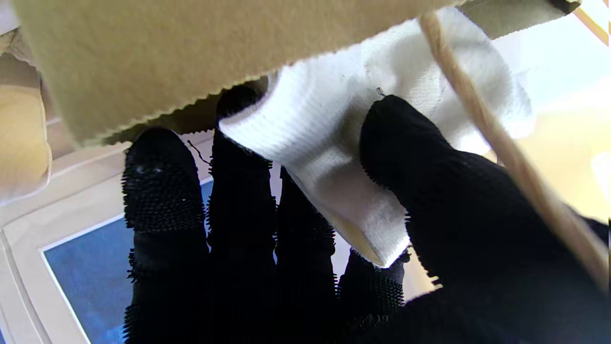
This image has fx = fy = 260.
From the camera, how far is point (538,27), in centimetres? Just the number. 28.3
